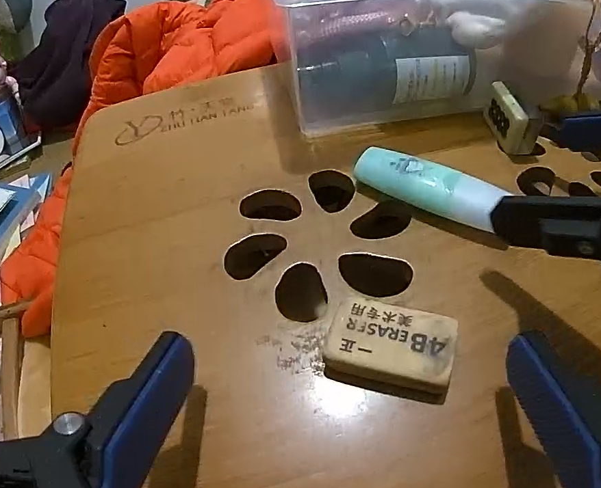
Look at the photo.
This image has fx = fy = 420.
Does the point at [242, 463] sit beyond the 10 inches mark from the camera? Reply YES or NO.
NO
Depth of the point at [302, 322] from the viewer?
5.7 inches
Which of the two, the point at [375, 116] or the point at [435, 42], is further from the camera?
the point at [375, 116]
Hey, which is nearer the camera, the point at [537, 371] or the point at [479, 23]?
the point at [537, 371]
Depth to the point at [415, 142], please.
7.9 inches
